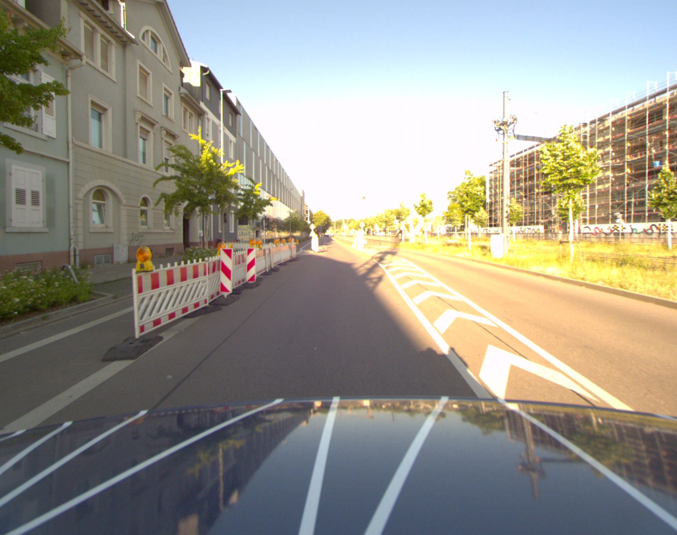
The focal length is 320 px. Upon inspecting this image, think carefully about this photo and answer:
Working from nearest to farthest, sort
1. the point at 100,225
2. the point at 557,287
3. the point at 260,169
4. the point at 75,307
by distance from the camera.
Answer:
1. the point at 75,307
2. the point at 557,287
3. the point at 100,225
4. the point at 260,169

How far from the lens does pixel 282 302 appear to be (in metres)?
8.12

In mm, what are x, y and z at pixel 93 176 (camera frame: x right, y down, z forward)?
(-10533, -3922, 13414)

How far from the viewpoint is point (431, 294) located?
8.66 meters

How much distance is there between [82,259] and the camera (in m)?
13.1

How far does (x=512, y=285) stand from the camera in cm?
999

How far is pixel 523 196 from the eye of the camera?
7492 centimetres

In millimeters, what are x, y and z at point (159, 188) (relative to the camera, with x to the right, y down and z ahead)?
(-10686, -4729, 18693)

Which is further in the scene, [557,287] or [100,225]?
[100,225]

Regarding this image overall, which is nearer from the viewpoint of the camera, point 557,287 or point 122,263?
point 557,287

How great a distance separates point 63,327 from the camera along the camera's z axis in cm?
635

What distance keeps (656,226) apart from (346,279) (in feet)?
167

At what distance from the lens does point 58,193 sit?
11738 millimetres

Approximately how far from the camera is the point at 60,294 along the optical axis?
276 inches

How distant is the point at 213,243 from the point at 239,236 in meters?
8.36

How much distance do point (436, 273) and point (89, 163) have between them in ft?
49.9

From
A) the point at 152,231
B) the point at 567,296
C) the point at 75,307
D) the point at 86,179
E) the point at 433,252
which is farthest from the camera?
the point at 433,252

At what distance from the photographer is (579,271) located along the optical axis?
36.1 ft

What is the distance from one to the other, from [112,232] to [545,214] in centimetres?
7463

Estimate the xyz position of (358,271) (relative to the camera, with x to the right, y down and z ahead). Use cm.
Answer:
(87, 13, 1411)

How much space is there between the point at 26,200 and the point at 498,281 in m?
15.8

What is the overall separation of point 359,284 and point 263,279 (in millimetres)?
3994

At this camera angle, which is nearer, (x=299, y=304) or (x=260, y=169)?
(x=299, y=304)
